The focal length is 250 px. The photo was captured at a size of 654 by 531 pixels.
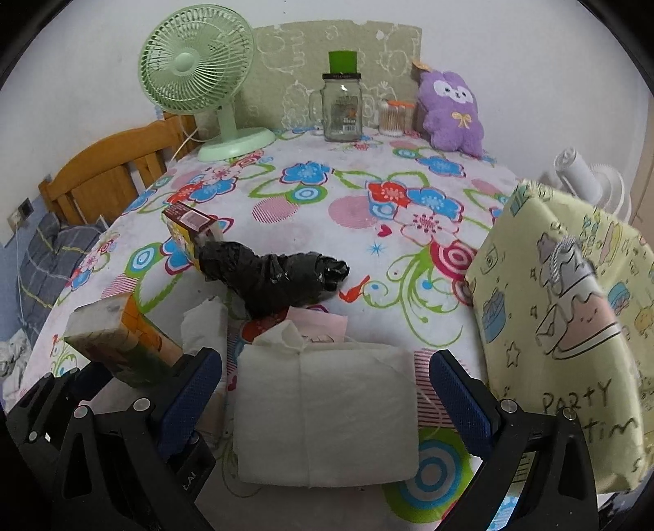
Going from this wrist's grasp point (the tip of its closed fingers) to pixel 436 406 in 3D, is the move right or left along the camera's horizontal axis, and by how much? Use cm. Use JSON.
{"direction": "right", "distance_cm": 6.3}

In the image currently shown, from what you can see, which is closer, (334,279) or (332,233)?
(334,279)

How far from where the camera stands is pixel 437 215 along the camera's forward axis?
246 millimetres

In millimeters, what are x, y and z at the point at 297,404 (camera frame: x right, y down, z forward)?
(-12, 54, 100)

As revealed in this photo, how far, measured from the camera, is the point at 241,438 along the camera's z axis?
0.094 m

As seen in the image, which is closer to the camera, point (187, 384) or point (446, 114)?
point (187, 384)

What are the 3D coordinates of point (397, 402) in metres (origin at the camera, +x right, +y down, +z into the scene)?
(0.033, 0.056, 0.101)

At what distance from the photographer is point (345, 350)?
11.3 centimetres

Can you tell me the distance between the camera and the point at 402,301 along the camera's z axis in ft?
0.574

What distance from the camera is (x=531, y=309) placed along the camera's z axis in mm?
87

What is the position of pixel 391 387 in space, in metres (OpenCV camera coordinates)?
(0.030, 0.048, 0.104)

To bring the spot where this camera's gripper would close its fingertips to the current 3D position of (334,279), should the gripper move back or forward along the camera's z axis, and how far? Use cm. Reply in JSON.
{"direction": "forward", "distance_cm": 3.4}

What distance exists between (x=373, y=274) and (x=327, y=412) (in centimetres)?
11.9

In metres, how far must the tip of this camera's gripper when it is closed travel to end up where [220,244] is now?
0.094

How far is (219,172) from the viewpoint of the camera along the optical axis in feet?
1.204

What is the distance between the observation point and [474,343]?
0.147 metres

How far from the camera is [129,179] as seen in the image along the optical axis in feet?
1.933

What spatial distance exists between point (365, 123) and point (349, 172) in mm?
296

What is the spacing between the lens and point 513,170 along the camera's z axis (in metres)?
0.532

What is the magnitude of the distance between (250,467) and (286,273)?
11.5 cm

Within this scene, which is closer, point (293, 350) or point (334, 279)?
point (293, 350)

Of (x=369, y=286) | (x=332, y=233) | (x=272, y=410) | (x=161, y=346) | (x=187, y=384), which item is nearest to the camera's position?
(x=187, y=384)

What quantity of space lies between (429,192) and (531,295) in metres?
0.230

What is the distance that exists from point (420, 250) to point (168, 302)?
0.223 meters

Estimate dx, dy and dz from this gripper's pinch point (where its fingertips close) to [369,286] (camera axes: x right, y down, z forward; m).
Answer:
(0.032, -0.031, 0.056)

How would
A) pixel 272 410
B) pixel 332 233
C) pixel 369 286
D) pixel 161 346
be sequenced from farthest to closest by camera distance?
pixel 332 233, pixel 369 286, pixel 161 346, pixel 272 410

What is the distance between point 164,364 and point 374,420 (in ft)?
0.392
